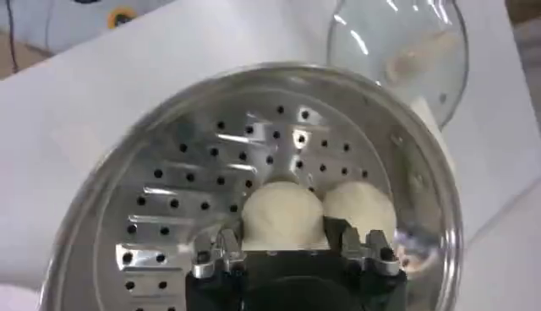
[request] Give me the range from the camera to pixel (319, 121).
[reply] 25.7cm
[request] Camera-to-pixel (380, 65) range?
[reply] 45.0cm
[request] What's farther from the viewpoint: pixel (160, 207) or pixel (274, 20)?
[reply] pixel (274, 20)
